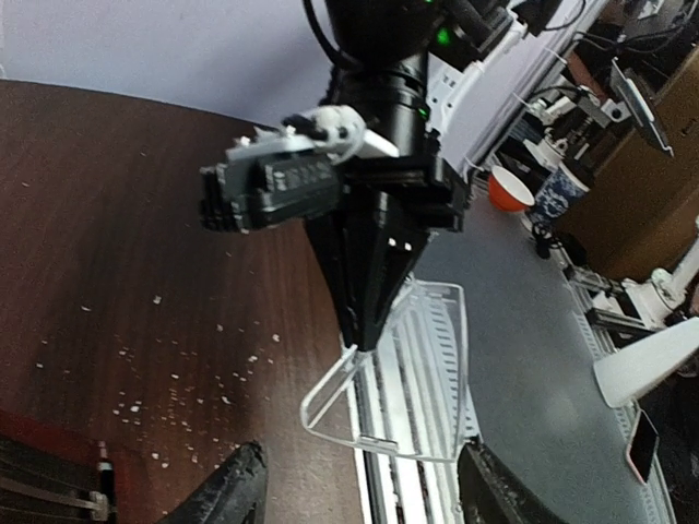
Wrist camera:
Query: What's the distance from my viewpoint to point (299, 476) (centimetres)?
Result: 26
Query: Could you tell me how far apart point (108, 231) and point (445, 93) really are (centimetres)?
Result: 40
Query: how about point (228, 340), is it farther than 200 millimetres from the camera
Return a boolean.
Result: True
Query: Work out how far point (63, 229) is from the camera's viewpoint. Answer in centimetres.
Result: 29
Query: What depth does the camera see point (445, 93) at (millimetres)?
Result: 382
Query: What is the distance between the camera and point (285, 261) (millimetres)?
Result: 396
